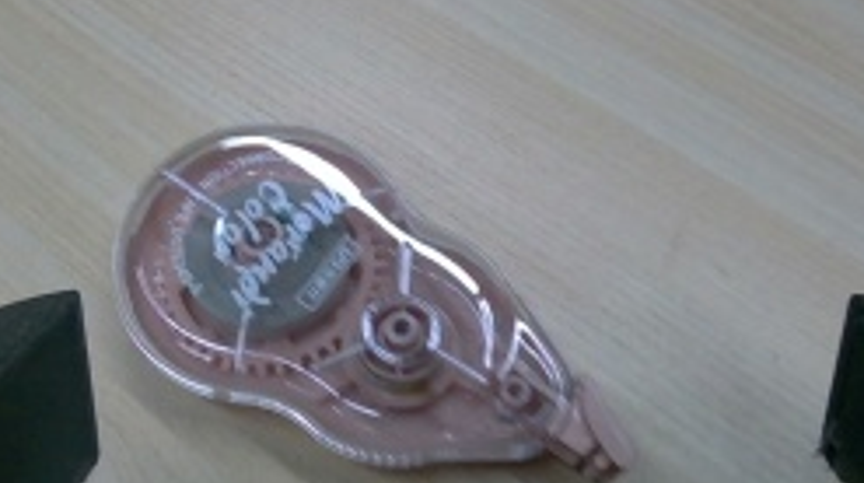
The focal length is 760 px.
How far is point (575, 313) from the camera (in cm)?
13.9
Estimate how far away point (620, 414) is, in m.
0.13
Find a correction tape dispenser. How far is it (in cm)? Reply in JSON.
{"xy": [316, 309], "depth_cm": 12.8}
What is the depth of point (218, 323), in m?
0.13
